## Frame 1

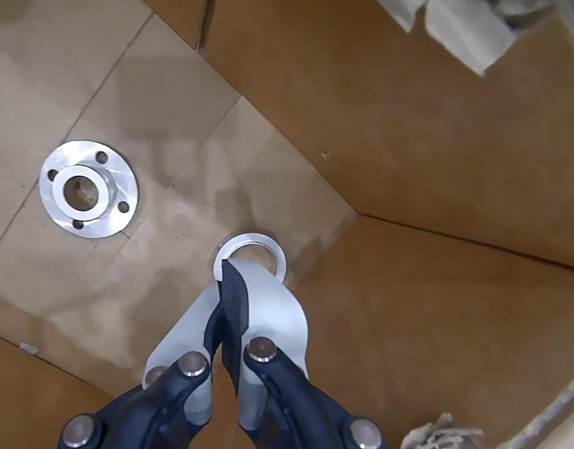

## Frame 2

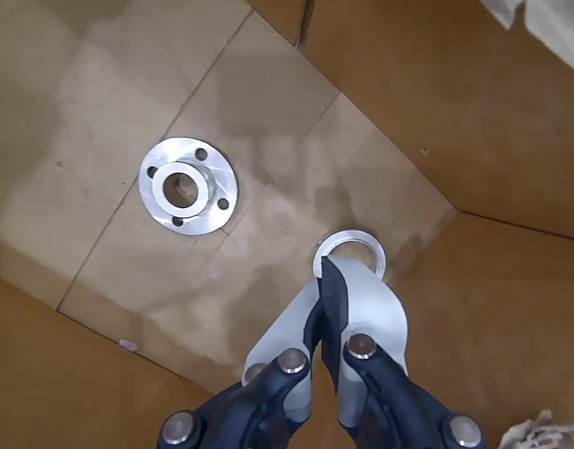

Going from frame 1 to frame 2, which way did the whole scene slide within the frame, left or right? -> right
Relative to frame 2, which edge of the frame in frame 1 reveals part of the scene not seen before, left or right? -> right
